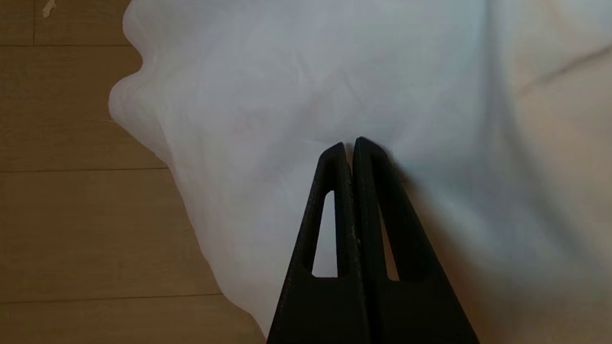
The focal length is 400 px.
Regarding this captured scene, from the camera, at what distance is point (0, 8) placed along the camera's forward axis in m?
0.608

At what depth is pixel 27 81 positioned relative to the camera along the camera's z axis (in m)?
0.604

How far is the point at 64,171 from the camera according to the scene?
60.0 cm

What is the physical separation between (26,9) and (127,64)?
169 millimetres

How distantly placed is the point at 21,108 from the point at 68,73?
0.277 ft

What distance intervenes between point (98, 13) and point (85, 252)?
361mm

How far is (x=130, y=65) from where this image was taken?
619 mm

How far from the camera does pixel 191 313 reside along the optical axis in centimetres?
60.2

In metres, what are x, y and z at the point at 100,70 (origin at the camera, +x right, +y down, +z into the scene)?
(-0.310, -0.153, 0.613)

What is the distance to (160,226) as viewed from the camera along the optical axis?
0.605m

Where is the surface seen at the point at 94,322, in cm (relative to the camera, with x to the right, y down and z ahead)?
(-31.1, 22.1, 59.3)

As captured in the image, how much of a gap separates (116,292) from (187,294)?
0.336 feet

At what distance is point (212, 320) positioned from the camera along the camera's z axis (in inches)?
23.75

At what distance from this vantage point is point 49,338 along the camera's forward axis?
588mm
